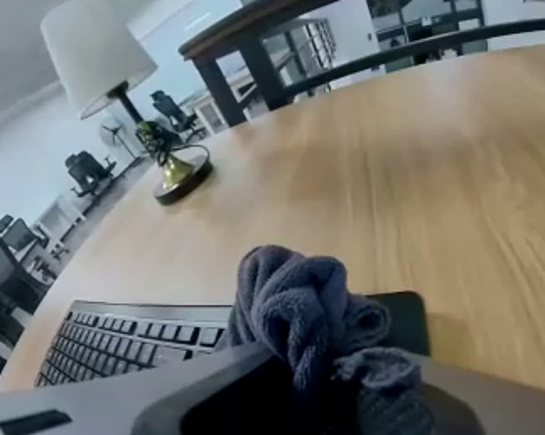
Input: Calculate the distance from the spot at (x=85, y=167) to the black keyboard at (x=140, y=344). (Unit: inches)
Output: 238.4 inches
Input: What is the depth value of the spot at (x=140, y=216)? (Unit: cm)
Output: 49.0 centimetres
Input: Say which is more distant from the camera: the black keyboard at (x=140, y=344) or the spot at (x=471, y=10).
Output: The spot at (x=471, y=10)
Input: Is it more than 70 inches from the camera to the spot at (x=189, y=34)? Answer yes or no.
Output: Yes
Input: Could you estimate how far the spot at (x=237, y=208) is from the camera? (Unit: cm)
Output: 32.4 centimetres
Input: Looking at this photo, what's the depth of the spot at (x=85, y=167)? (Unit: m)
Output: 4.801 metres
